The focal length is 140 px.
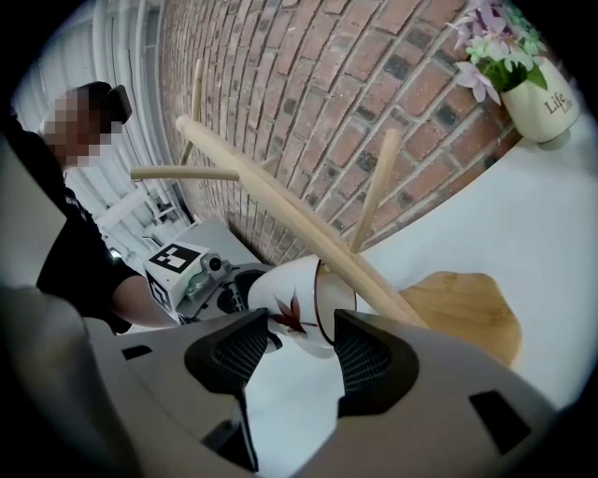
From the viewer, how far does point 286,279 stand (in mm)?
102

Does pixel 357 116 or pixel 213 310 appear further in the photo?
pixel 357 116

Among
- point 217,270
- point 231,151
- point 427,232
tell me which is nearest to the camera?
point 231,151

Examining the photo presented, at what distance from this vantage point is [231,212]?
0.888m

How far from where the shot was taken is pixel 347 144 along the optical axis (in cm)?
27.0

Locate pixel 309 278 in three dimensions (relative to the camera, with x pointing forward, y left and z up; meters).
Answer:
(0.093, -0.008, -0.027)

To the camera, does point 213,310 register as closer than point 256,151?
Yes

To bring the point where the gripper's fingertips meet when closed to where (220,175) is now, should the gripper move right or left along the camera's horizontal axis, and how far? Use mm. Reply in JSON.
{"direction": "left", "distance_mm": 44}

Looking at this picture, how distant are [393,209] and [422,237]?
106mm

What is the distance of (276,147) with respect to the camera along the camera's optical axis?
38.2 centimetres

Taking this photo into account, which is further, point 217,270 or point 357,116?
point 357,116

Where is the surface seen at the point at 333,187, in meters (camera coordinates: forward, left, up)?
(0.359, -0.094, 0.139)

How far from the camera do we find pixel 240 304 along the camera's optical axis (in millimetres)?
199

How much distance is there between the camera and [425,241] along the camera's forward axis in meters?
0.198

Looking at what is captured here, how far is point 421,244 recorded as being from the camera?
202mm

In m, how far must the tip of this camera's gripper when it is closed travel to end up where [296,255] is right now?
0.596

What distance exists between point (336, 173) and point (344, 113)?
0.139 metres

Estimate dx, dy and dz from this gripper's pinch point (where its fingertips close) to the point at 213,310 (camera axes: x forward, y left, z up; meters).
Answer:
(0.022, 0.083, -0.023)

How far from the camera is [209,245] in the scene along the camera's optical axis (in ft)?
2.693

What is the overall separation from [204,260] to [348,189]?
0.341m

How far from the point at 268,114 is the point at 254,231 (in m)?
0.632

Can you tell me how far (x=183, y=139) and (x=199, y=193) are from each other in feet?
1.635

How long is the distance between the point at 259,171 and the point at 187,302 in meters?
0.158

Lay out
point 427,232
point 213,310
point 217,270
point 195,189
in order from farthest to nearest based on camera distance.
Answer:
point 195,189 → point 427,232 → point 217,270 → point 213,310

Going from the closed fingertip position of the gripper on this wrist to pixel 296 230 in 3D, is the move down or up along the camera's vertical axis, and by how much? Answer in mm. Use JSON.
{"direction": "up", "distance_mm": 59}

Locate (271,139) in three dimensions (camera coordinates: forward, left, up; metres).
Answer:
(0.373, 0.079, 0.301)

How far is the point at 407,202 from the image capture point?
0.263 m
